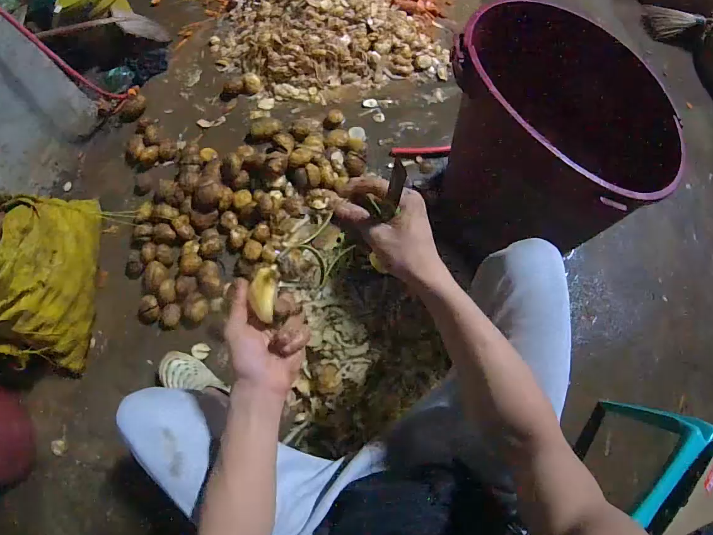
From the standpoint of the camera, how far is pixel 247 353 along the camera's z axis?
384 millimetres

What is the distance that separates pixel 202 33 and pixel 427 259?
4.771 ft

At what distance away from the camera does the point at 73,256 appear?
785 millimetres

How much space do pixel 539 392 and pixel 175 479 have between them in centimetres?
43.7

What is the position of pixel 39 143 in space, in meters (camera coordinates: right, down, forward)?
(-1.062, -0.447, 0.948)

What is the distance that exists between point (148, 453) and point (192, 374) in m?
0.495

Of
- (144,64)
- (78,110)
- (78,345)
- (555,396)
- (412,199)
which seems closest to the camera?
(412,199)

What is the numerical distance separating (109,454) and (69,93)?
1.238 m

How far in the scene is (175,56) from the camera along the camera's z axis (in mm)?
1242

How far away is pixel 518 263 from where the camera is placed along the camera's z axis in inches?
17.68

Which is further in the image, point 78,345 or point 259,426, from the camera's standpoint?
point 78,345

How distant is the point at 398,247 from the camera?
38.5 cm

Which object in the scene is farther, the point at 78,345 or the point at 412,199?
the point at 78,345

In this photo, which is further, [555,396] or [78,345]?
[78,345]

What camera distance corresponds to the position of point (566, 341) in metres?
0.443

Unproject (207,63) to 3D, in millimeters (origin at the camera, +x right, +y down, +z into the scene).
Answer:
(-520, -771, 1223)

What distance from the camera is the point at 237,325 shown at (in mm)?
387

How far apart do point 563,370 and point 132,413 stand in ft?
1.829

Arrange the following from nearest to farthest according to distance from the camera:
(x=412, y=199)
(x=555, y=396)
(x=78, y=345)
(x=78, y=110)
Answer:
(x=412, y=199) < (x=555, y=396) < (x=78, y=345) < (x=78, y=110)

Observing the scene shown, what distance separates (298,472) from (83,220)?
2.900 feet

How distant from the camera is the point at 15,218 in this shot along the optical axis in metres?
0.657

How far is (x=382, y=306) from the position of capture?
883 mm

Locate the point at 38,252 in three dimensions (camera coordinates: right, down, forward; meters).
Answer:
(-0.742, -0.038, 0.685)
